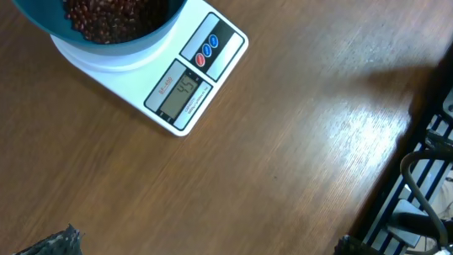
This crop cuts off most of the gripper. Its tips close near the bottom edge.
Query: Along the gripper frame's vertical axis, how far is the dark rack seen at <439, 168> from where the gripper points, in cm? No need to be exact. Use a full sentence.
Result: The gripper's vertical error to the dark rack seen at <439, 168>, expressed in its own frame, is 11 cm down.
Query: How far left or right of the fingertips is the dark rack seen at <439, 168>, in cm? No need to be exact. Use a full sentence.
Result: Measured sideways from the fingers, the position of the dark rack seen at <439, 168> is 31 cm right.
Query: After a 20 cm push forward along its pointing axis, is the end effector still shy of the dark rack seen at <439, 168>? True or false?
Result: true
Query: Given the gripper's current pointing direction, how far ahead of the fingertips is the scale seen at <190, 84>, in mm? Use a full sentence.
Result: Only counting the approach direction, the scale seen at <190, 84> is forward of the fingertip plane by 257 mm.
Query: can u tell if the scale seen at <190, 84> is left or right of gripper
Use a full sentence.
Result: To reach the scale seen at <190, 84>, the hand has to go left.
